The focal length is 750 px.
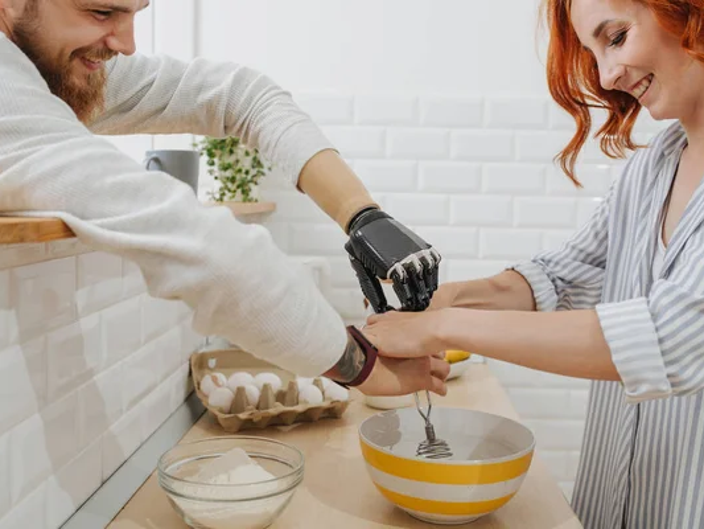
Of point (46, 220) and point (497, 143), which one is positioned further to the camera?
point (497, 143)

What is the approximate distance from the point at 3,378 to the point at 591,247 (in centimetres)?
114

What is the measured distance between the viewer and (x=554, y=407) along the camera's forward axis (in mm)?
2238

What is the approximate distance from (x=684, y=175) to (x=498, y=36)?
94cm

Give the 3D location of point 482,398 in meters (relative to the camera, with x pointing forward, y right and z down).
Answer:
(1.80, 0.31, 0.32)

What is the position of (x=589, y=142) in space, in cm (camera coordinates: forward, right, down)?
(216, 68, -35)

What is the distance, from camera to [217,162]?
2.11 metres

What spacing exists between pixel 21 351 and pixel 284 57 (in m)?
1.42

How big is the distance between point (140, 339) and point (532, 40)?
1400 millimetres

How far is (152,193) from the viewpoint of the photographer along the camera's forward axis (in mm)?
768

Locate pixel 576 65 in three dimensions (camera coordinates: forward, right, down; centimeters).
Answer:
(146, 44, -39)

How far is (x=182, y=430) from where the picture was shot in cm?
151

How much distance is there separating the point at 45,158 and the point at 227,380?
0.96 meters

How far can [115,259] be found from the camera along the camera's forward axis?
1227mm

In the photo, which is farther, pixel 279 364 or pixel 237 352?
pixel 237 352

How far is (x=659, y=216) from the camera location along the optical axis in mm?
1336

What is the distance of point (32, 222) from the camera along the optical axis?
74cm

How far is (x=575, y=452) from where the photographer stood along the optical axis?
7.37 feet

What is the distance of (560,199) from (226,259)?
5.23 ft

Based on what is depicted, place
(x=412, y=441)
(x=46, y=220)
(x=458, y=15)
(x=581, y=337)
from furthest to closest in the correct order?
(x=458, y=15) > (x=412, y=441) > (x=581, y=337) > (x=46, y=220)

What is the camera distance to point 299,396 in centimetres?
157

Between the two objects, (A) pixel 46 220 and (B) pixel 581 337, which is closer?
(A) pixel 46 220

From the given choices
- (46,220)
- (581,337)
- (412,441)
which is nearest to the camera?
(46,220)
